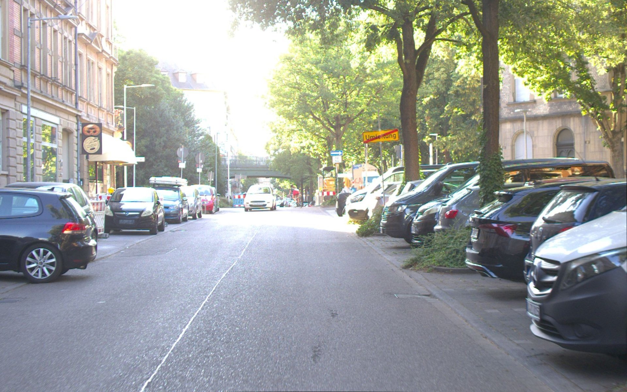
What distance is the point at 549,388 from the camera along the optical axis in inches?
332

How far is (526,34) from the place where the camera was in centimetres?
3037

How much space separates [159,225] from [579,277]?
88.6ft

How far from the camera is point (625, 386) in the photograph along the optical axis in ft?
27.2

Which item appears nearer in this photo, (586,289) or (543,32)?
(586,289)

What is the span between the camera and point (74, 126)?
46.8 m

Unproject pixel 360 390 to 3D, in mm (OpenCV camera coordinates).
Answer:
(368, 1470, 8350)

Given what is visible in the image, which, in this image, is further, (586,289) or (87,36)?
(87,36)

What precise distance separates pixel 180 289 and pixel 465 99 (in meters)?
62.3

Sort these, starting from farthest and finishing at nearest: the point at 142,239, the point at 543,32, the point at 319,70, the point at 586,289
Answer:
the point at 319,70 → the point at 142,239 → the point at 543,32 → the point at 586,289

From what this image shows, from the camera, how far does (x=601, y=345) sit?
825cm

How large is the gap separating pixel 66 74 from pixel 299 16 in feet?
52.3

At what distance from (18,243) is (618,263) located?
1148 cm

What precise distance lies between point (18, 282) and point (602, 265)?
1154cm

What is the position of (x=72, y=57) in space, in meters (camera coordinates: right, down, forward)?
(-9.93, -5.57, 46.48)

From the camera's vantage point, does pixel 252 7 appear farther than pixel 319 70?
No

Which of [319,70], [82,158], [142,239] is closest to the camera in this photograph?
[142,239]

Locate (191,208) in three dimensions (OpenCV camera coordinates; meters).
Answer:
(-4.82, 0.65, 45.13)

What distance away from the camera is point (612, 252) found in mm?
8296

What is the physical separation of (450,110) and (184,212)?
3894cm

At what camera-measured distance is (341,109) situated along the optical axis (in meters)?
71.6

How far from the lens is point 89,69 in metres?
50.8

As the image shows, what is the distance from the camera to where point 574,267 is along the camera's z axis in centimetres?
848
